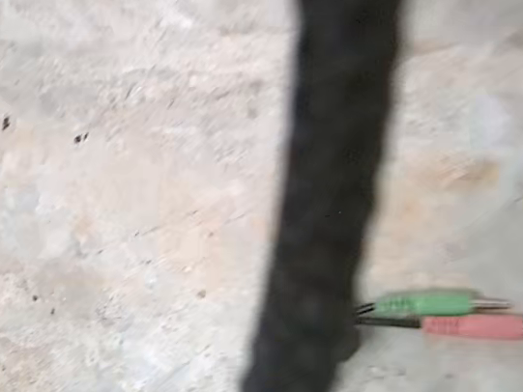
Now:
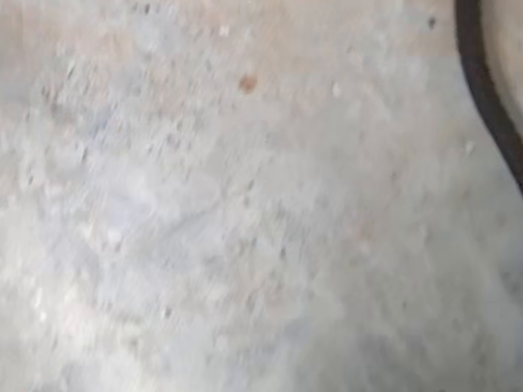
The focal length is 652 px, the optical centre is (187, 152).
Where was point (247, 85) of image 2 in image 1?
[201, 295]
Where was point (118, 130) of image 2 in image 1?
[138, 326]
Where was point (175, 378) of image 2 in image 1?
out of view
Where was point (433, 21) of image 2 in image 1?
hidden
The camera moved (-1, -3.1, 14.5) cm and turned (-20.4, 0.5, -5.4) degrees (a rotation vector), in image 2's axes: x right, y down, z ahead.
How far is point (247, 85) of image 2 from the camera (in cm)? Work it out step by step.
In image 1: (201, 295)
Lens distortion: small, but non-square pixels can throw off triangulation
Estimated depth ≈ 14.4 cm
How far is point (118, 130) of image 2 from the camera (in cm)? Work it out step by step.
In image 1: (138, 326)
Lens distortion: small, but non-square pixels can throw off triangulation
Estimated depth ≈ 15.1 cm
